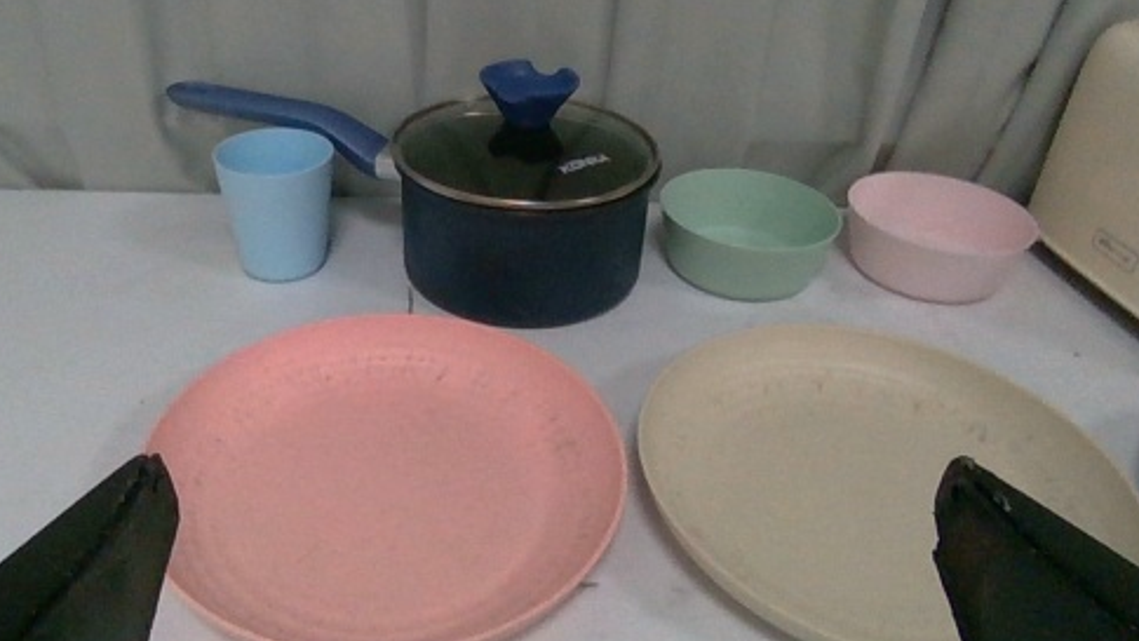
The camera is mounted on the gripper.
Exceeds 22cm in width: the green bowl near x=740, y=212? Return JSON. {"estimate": false}
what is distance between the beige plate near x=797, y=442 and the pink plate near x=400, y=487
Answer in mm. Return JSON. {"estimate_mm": 207}
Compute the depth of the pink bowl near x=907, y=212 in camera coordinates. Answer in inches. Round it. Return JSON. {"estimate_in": 27}
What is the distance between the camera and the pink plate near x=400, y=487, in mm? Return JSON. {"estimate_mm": 456}
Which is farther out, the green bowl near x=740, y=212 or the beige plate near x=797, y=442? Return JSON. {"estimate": "green bowl"}
